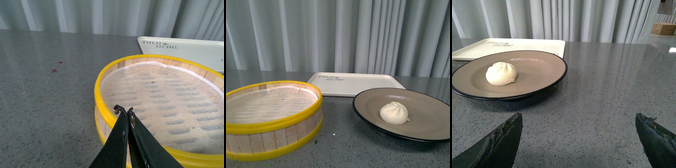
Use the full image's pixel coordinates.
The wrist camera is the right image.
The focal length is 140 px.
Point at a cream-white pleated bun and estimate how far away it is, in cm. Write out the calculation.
Position in the image: (501, 73)
Endpoints: (486, 73), (516, 73)
Apparent size = 516 - 486 = 30 px
True size ≈ 5.7 cm
Depth = focal length × true size / apparent size = 140 × 5.7 / 30 = 26.6 cm
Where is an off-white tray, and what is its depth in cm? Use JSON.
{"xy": [494, 46], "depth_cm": 59.7}
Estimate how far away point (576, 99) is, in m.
0.279
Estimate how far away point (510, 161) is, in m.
0.085
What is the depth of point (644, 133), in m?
0.090
